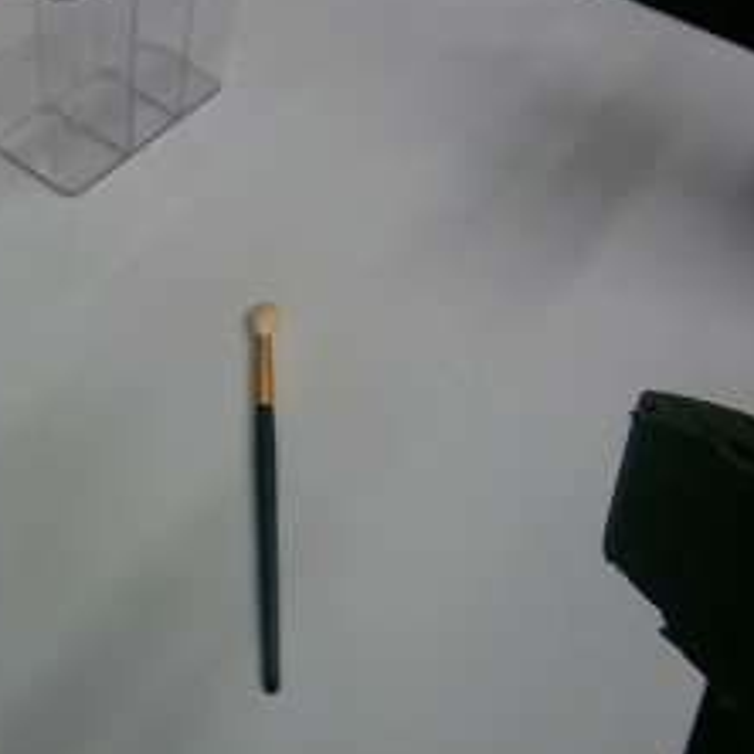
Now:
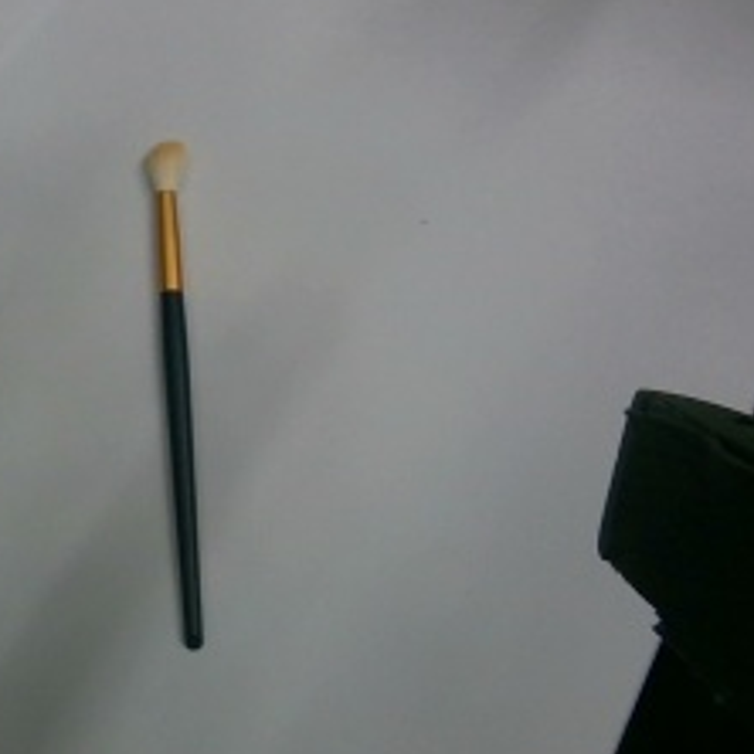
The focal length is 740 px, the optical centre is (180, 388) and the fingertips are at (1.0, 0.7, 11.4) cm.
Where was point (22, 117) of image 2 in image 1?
[156, 279]
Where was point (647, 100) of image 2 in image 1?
[643, 300]
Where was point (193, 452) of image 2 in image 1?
[276, 529]
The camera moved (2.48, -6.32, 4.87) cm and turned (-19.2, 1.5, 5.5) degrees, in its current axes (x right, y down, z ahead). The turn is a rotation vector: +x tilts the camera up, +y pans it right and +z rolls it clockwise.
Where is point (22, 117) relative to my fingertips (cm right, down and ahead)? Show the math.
Match in image 1: (156, 279)
Lens distortion: small
Corrected for the turn = (156, 279) rotated by (19.2, -1.5, -5.5) degrees = (108, 6)
Parallax in y = 6 − 117 = -111 px
Pixels from centre = 6 − 388 = -382 px
Depth = (focal length × move down − pixels from centre × move ahead) / parallax = (740 × (-6.32) − (-382) × 4.87) / (-111) = (-4676.8 − (-1860.34)) / (-111) = -2816.46 / (-111) = 25.4 cm
Right of the camera = (x − centre x) × depth / focal length = (22 − 180) × 25.4 / 740 = -5.4 cm
Down from the camera = (y − centre y) × depth / focal length = (117 − 388) × 25.4 / 740 = -9.3 cm
Offset = (right, down, depth) − fingertips = (-5.4, -9.3, 25.4) − (1.0, 0.7, 11.4) = (-6.4, -10.0, 14.0) cm
If I closed now, would that point be between the fingertips? no
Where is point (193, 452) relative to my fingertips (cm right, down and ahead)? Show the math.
Match in image 1: (276, 529)
Lens distortion: small
Corrected for the turn = (276, 529) rotated by (19.2, -1.5, -5.5) degrees = (257, 270)
Parallax in y = 270 − 452 = -182 px
Pixels from centre = 270 − 388 = -118 px
Depth = (focal length × move down − pixels from centre × move ahead) / parallax = (740 × (-6.32) − (-118) × 4.87) / (-182) = (-4676.8 − (-574.66)) / (-182) = -4102.14 / (-182) = 22.5 cm
Right of the camera = (x − centre x) × depth / focal length = (193 − 180) × 22.5 / 740 = 0.4 cm
Down from the camera = (y − centre y) × depth / focal length = (452 − 388) × 22.5 / 740 = 1.9 cm
Offset = (right, down, depth) − fingertips = (0.4, 1.9, 22.5) − (1.0, 0.7, 11.4) = (-0.6, 1.2, 11.1) cm
If I closed now, would that point be between the fingertips? no
